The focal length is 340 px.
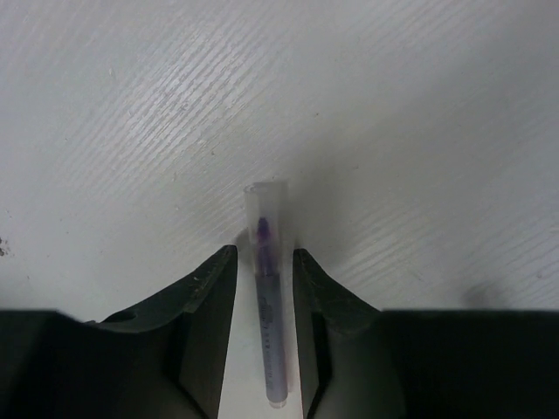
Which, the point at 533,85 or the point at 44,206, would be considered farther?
the point at 44,206

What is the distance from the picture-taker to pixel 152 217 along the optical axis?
0.150 metres

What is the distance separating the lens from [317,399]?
71mm

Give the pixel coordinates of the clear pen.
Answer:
(265, 223)

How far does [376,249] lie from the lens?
0.470 feet

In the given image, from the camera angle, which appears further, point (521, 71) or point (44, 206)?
point (44, 206)

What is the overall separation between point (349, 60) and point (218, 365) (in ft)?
0.367

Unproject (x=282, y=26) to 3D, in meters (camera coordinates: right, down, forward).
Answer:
(0.002, -0.064, 0.115)

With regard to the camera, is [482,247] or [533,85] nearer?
[533,85]

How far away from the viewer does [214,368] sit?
0.343 ft

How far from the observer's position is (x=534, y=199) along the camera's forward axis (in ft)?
0.419

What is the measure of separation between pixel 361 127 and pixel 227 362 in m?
0.135

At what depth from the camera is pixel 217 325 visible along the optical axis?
4.26 inches

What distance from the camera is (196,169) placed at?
139 mm

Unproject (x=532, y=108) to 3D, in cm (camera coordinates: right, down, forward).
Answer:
(8.8, -3.7, 11.6)

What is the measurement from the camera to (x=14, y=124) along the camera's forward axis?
0.140 metres

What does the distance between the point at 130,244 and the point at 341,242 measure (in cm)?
9.5

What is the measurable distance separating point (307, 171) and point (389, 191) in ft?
0.107
